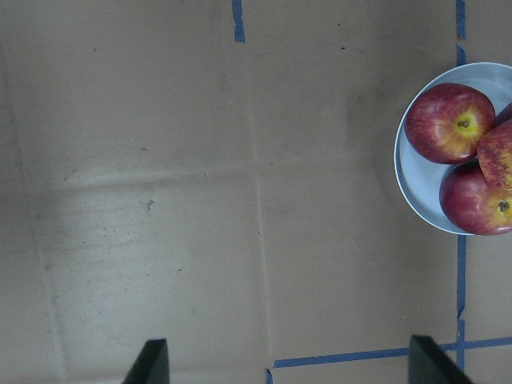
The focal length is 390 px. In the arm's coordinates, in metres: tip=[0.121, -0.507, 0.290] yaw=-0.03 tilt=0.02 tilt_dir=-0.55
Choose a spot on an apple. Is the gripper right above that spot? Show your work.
Apple: pixel (451, 117)
Where the gripper would land: (263, 229)
Gap right in the picture ≈ 0.174 m
Gap up in the picture ≈ 0.114 m
Picture right, in the arm's axes = (cos(yaw), sin(yaw)) = (cos(-0.03), sin(-0.03)) = (1.000, -0.030)
Picture up, in the arm's axes = (-sin(yaw), cos(yaw)) = (0.030, 1.000)
Move = gap right · picture right + gap up · picture up = 0.174 · (1.000, -0.030) + 0.114 · (0.030, 1.000) = (0.177, 0.109) m
Target = tip + move = (0.121, -0.507) + (0.177, 0.109) = (0.298, -0.398) m
Length of the move = √(0.177² + 0.109²) = 0.208 m
Lined up (within 0.02 m)? 0.208 ≥ 0.02, so no
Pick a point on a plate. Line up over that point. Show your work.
Plate: pixel (503, 83)
Where the gripper would land: (263, 229)
Gap right in the picture ≈ 0.262 m
Gap up in the picture ≈ 0.156 m
Picture right, in the arm's axes = (cos(yaw), sin(yaw)) = (cos(-0.03), sin(-0.03)) = (1.000, -0.030)
Picture up, in the arm's axes = (-sin(yaw), cos(yaw)) = (0.030, 1.000)
Move = gap right · picture right + gap up · picture up = 0.262 · (1.000, -0.030) + 0.156 · (0.030, 1.000) = (0.267, 0.148) m
Target = tip + move = (0.121, -0.507) + (0.267, 0.148) = (0.388, -0.359) m
Length of the move = √(0.267² + 0.148²) = 0.305 m
Lined up before moving (within 0.02 m)? 0.305 ≥ 0.02, so no
